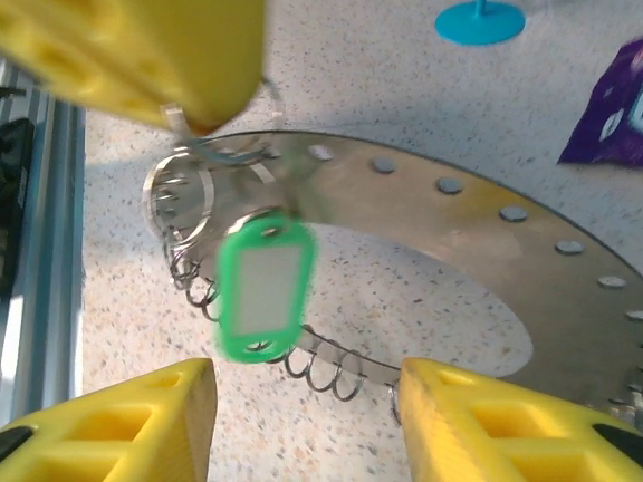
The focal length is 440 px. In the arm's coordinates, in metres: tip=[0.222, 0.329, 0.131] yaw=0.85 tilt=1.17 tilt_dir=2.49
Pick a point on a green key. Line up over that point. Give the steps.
Green key: at (262, 292)
Going straight down, the gripper lands: below the image
Error right in the image ≈ -0.009 m
Error up in the image ≈ 0.018 m
Image right, in the arm's axes = (cos(yaw), sin(yaw)) = (cos(0.85), sin(0.85)) = (0.660, 0.751)
Image up, in the arm's axes = (-sin(yaw), cos(yaw)) = (-0.751, 0.660)
Move = error right × image right + error up × image up = -0.009 × (0.660, 0.751) + 0.018 × (-0.751, 0.660) = (-0.019, 0.005) m
New position = tip + move = (0.222, 0.329) + (-0.019, 0.005) = (0.203, 0.334) m
Distance to move = √((-0.019)² + 0.005²) = 0.01965 m
Lined up before moving (within 0.02 m)? 0.01965 < 0.02, so yes
